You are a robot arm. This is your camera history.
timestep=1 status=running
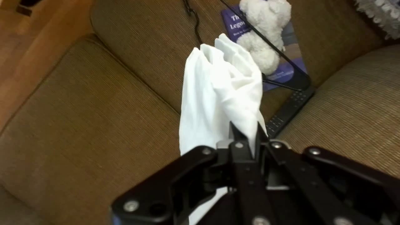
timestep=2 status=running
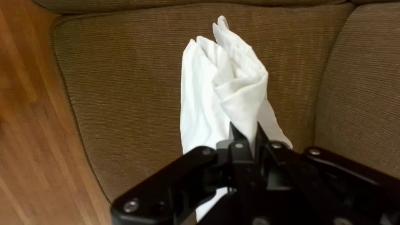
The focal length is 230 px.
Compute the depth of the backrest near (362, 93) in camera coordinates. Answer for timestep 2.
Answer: ~378 millimeters.
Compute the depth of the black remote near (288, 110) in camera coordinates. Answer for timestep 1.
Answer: ~571 millimeters.
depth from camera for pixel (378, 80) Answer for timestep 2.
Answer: ~352 millimeters.
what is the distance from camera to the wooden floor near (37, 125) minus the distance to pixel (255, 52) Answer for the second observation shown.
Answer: ~718 millimeters.
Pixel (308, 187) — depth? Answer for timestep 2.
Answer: ~87 millimeters.
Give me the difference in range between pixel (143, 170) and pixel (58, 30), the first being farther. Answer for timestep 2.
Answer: ~149 millimeters.
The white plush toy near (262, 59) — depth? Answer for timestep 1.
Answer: ~530 millimeters.
